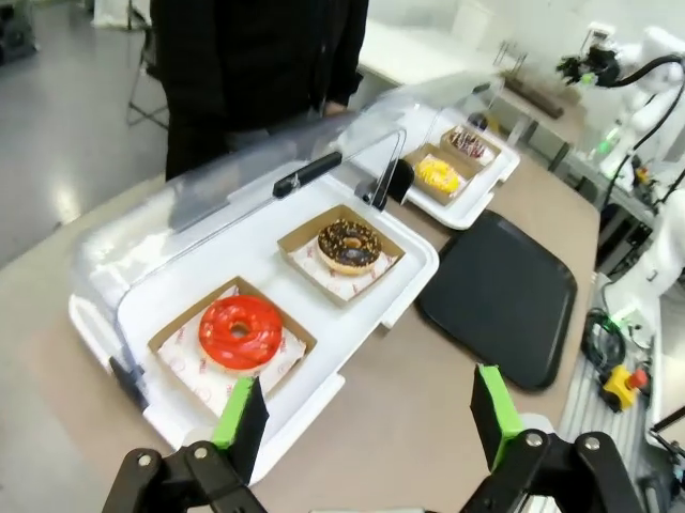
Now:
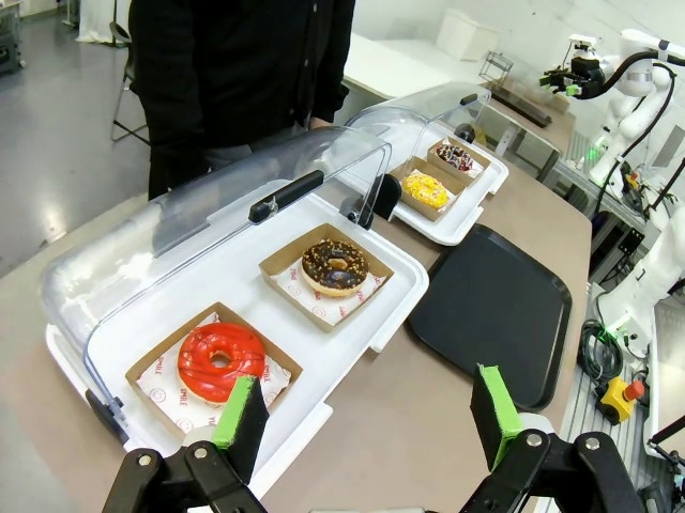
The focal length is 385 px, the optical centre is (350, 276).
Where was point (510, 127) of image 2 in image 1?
[522, 117]
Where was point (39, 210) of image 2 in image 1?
[52, 192]
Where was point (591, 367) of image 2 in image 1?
[595, 354]
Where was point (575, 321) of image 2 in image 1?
[580, 308]
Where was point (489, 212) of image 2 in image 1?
[499, 198]
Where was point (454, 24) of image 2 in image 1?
[469, 13]
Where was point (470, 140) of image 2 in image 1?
[482, 128]
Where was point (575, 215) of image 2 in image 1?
[584, 206]
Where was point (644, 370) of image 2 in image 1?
[648, 361]
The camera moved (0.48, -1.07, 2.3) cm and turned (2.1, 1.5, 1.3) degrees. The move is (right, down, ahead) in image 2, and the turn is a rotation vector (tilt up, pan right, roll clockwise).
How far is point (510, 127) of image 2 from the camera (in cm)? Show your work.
Same point in image 1: (522, 117)
Lens distortion: too large to triangulate
Depth ≈ 129.9 cm
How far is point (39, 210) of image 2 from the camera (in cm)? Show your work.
Same point in image 1: (52, 192)
Lens distortion: too large to triangulate
Depth ≈ 134.4 cm
